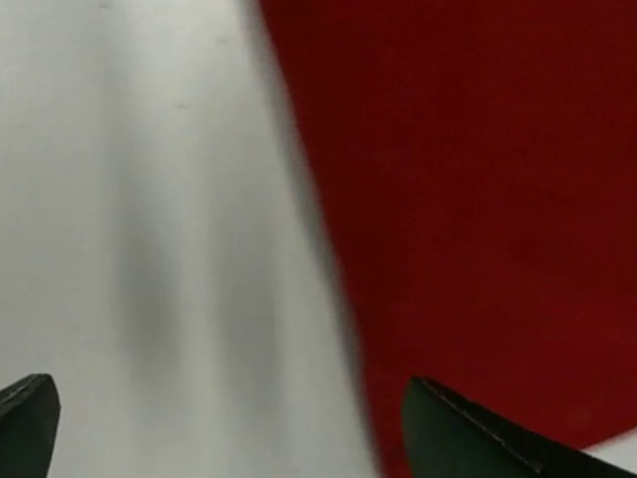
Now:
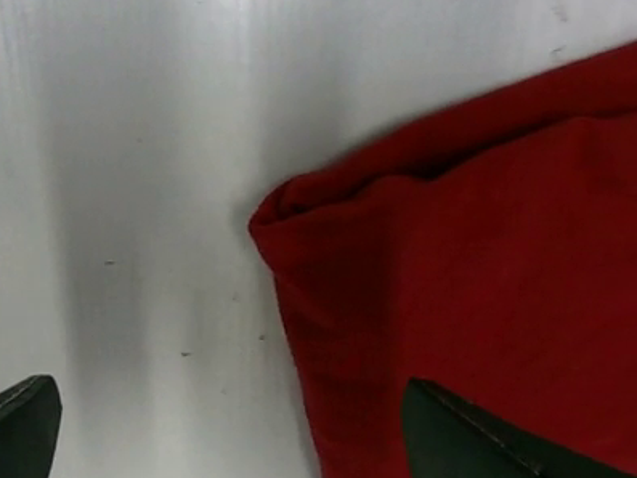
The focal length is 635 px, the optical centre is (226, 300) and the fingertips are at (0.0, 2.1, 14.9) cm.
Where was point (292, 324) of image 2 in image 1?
[278, 24]
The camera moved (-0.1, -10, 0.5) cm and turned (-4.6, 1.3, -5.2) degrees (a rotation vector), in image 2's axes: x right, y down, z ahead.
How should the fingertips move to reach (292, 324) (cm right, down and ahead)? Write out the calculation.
Match in image 1: (278, 24)
Lens distortion: small
Without the rotation = (278, 24) rotated by (4.6, -1.3, 5.2) degrees = (293, -33)
Shift in y = -33 − 324 = -357 px
Pixels from centre = -33 − 300 = -333 px
Depth = (focal length × move down − pixels from centre × move ahead) / shift = (635 × (-10) − (-333) × 0.5) / (-357) = (-6350 − (-166.5)) / (-357) = -6183.5 / (-357) = 17.3 cm
Right of the camera = (x − centre x) × depth / focal length = (292 − 226) × 17.3 / 635 = 1.8 cm
Down from the camera = (y − centre y) × depth / focal length = (324 − 300) × 17.3 / 635 = 0.7 cm
Offset = (right, down, depth) − fingertips = (1.8, 0.7, 17.3) − (0.0, 2.1, 14.9) = (1.8, -1.4, 2.4) cm
If I closed now, would that point be between the fingertips? no
